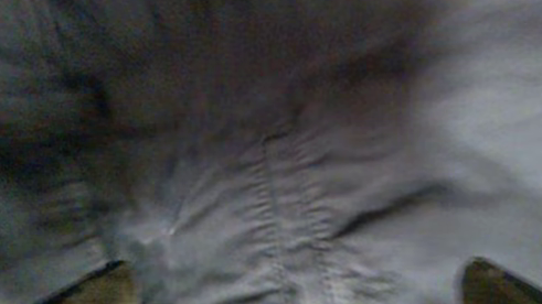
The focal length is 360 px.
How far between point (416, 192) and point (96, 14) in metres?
0.153

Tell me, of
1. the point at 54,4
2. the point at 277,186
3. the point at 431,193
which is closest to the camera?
the point at 54,4

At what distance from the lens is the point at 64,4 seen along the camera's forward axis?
124 millimetres

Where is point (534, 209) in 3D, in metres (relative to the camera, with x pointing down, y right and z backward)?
(0.033, 0.151, -0.193)

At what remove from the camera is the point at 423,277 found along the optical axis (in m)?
0.178

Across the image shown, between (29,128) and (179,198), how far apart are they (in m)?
0.055

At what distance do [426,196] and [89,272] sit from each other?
0.150 m

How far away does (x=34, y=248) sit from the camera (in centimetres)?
13.2

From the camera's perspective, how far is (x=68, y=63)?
0.417 feet

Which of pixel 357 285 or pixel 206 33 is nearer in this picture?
pixel 206 33

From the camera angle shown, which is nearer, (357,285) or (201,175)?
(201,175)

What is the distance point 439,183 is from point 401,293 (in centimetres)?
5.9

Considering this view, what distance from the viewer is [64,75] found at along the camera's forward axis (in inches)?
5.01

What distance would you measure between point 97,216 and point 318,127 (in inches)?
3.63

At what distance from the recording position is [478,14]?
166 millimetres

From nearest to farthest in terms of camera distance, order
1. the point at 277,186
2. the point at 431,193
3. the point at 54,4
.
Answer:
the point at 54,4 < the point at 277,186 < the point at 431,193

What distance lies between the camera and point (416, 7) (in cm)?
15.7

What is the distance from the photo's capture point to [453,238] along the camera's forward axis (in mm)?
180

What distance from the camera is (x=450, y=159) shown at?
173 millimetres

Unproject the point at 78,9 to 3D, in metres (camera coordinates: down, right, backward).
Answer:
(-0.048, -0.065, -0.126)

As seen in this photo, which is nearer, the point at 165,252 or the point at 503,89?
the point at 165,252

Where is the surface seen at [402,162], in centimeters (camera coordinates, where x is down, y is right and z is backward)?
(0.5, 6.2, -16.6)
